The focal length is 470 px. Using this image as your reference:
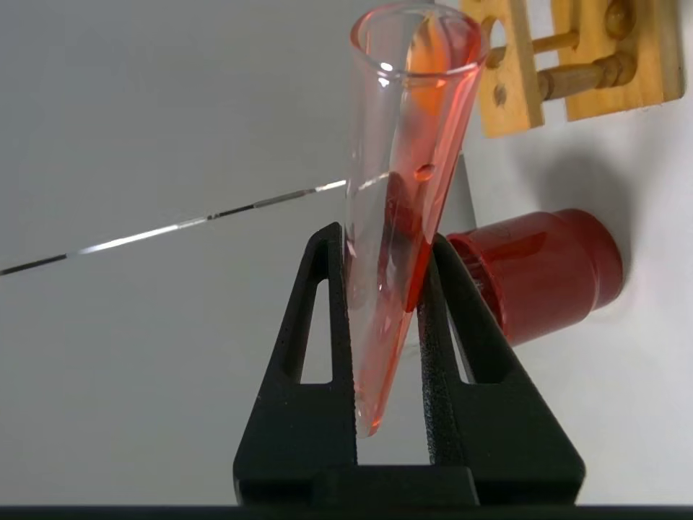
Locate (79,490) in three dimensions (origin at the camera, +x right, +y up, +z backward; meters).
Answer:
(-0.234, -0.201, -0.400)

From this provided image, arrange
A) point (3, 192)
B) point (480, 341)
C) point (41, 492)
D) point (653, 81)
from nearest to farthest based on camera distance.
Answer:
point (480, 341)
point (653, 81)
point (3, 192)
point (41, 492)

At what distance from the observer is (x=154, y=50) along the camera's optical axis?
359 millimetres

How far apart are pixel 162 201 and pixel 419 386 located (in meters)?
0.299

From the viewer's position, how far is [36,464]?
388 mm

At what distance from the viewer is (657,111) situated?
0.780ft

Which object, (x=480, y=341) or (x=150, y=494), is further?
(x=150, y=494)

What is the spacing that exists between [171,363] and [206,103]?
223mm

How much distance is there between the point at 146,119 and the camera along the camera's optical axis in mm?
366

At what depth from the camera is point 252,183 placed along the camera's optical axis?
397 millimetres

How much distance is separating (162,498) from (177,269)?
213mm

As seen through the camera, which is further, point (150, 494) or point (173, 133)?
point (150, 494)

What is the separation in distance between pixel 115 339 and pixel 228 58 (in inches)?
9.91

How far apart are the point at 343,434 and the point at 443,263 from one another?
0.057 m

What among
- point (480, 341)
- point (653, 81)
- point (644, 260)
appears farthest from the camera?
point (644, 260)

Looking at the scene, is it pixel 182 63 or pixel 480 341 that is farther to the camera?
pixel 182 63

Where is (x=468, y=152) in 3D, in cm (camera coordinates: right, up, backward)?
(11.1, 9.9, -42.6)

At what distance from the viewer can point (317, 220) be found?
1.372ft

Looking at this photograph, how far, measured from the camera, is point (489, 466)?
0.067 m

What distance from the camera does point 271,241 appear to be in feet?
1.346

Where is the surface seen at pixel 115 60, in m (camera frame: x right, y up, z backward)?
(-0.178, 0.154, -0.353)

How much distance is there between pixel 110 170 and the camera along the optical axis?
0.365 meters

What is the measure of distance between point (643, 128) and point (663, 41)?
0.047 m
